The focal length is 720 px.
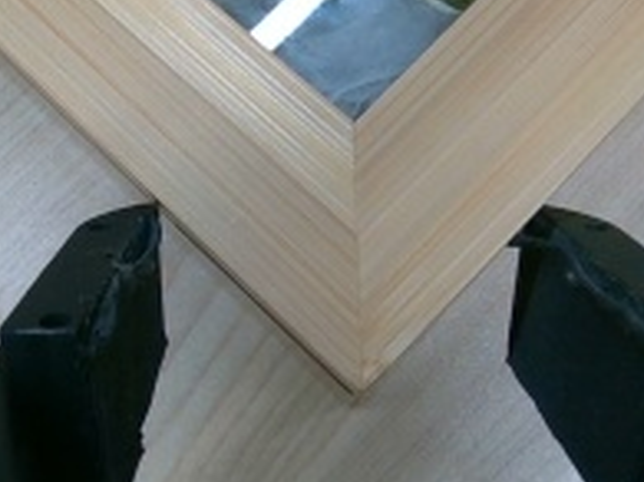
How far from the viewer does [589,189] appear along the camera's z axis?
0.179 m

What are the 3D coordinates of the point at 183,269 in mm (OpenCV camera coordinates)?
(-35, 7, 177)

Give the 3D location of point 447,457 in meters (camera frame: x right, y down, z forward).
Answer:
(0.029, 0.050, 0.164)

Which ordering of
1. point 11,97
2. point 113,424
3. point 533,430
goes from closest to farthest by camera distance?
point 113,424, point 533,430, point 11,97

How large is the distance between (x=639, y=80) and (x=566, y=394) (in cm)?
4.5

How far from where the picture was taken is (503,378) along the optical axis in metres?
0.169

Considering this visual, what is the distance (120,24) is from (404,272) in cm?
5.3

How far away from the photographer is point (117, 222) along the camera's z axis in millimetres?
102

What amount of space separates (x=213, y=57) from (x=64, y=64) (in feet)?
0.071

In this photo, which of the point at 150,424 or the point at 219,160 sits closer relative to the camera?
the point at 219,160

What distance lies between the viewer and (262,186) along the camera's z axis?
99 millimetres

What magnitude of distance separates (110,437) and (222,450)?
90 mm

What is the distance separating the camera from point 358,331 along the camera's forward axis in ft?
0.325

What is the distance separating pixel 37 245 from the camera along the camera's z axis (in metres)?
0.179

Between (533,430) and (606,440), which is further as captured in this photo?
(533,430)

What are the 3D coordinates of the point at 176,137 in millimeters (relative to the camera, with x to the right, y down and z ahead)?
(-20, -14, 100)

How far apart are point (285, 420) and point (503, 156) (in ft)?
0.301

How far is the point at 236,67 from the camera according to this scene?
3.92 inches

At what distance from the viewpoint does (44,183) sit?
184 mm

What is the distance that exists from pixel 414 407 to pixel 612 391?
3.39 inches

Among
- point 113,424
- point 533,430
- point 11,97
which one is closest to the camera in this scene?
point 113,424

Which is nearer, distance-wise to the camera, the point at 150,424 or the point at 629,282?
the point at 629,282

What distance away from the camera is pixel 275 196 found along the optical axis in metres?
0.099
